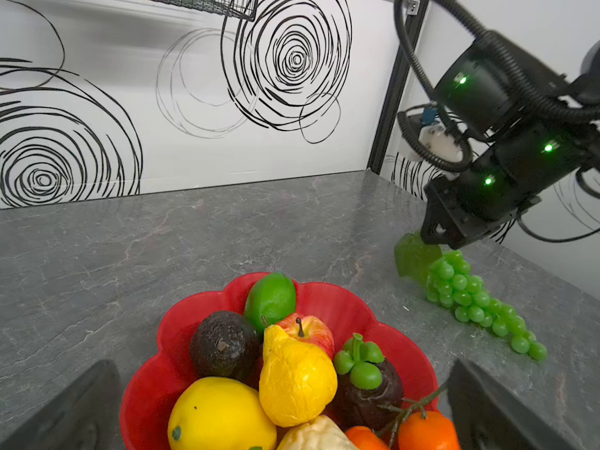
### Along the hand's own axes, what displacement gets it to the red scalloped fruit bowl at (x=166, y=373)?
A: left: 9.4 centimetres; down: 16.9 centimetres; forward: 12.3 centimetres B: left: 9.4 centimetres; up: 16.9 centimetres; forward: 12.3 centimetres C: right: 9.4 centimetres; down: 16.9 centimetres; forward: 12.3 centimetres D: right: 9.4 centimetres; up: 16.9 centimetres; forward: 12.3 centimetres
A: left: 9.4 centimetres; down: 16.9 centimetres; forward: 12.3 centimetres

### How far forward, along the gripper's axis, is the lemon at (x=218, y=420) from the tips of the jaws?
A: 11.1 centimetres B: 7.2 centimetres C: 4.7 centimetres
B: 7.2 centimetres

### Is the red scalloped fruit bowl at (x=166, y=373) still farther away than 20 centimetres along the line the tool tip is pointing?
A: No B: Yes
A: No

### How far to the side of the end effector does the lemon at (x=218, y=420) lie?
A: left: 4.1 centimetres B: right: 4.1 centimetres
A: left: 4.1 centimetres

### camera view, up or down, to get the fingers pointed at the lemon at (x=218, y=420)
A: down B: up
A: down

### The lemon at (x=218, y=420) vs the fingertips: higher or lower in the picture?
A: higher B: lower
B: lower

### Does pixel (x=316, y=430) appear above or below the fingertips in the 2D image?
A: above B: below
B: below

